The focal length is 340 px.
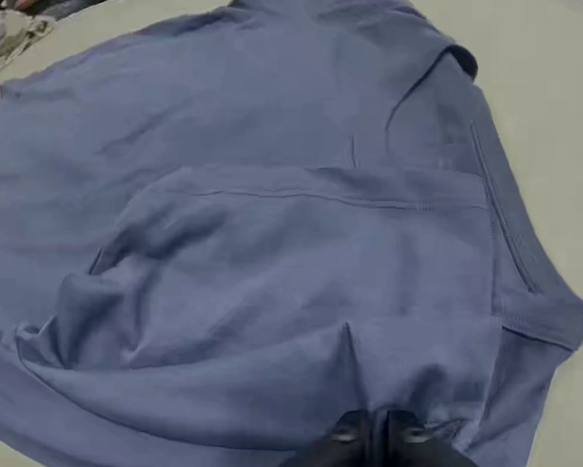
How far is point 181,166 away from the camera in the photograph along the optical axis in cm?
19.6

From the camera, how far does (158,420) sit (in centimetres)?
11.4

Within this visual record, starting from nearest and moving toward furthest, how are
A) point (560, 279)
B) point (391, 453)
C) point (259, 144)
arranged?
point (391, 453)
point (560, 279)
point (259, 144)

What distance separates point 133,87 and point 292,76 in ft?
0.489

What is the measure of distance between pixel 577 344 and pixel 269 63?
0.274 m

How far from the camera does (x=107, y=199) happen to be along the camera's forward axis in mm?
188

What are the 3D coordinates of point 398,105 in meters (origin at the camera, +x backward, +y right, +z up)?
(-0.195, 0.063, 0.082)

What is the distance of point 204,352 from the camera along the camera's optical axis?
0.410 feet

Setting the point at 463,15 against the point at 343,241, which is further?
the point at 463,15

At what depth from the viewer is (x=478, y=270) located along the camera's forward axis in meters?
0.124

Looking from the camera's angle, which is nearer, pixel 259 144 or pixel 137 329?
pixel 137 329

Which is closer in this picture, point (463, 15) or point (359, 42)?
point (359, 42)

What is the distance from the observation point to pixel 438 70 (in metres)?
0.202

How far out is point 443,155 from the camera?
0.166m

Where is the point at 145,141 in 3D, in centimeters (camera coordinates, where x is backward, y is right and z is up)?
(-21.8, -10.2, 6.3)

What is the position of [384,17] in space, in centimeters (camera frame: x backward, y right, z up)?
(-25.9, 7.1, 19.8)

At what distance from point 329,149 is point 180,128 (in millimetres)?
105

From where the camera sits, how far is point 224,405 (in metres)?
0.113

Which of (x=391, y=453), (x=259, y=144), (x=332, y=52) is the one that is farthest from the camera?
(x=332, y=52)

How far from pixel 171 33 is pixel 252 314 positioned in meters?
0.354

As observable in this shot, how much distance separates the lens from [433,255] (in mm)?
131

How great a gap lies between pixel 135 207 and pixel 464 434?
17.4 cm

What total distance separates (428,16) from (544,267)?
1.073ft
